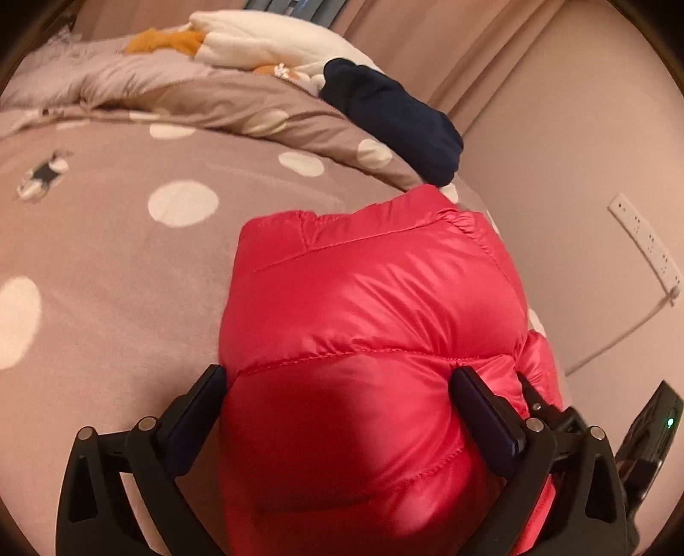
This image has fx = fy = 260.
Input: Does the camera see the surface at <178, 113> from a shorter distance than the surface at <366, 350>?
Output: no
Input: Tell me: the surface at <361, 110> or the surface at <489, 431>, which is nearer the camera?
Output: the surface at <489, 431>
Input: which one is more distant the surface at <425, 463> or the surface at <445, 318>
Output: the surface at <445, 318>
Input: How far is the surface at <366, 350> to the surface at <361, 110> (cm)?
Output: about 46.7 cm
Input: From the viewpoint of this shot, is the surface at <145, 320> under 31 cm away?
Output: yes
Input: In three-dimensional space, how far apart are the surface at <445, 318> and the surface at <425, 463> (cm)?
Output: about 6.3 cm
